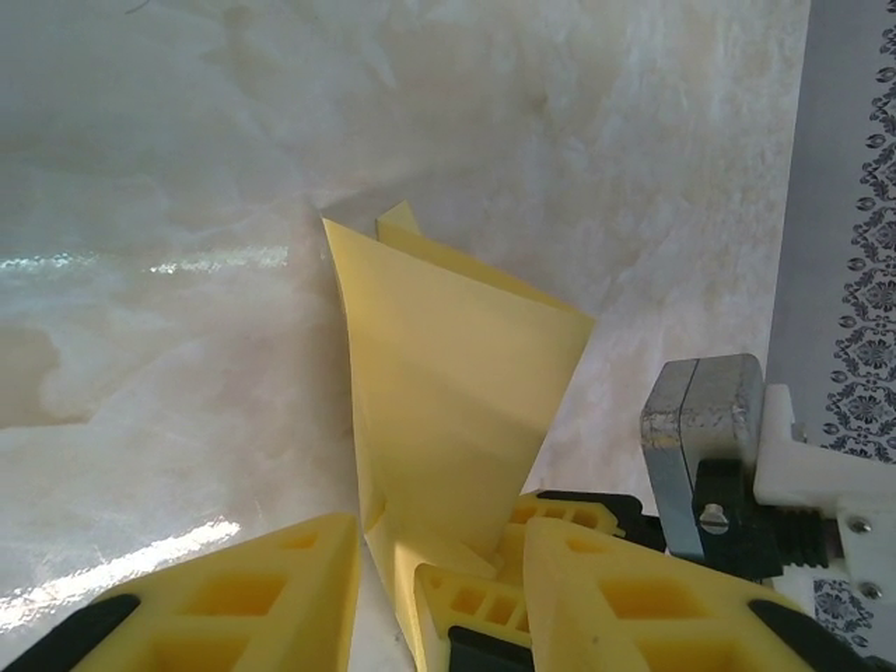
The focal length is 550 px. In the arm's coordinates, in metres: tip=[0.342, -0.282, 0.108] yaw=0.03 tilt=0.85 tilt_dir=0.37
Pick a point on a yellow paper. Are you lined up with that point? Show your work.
Yellow paper: at (434, 475)
Where the gripper would land, going straight down: (205, 415)
Offset right in the picture ~ 0.051 m
Offset up in the picture ~ -0.023 m
Picture right, in the arm's axes = (cos(yaw), sin(yaw)) = (cos(0.03), sin(0.03)) = (1.000, 0.030)
Picture up, in the arm's axes = (-sin(yaw), cos(yaw)) = (-0.030, 1.000)
Move = offset right * picture right + offset up * picture up = 0.051 * (1.000, 0.030) + (-0.023) * (-0.030, 1.000) = (0.052, -0.021) m
New position = tip + move = (0.342, -0.282) + (0.052, -0.021) = (0.394, -0.303) m
Distance to move = sqrt(0.052**2 + (-0.021)**2) = 0.056 m
Lined up (within 0.02 m)? 0.056 >= 0.02, so no
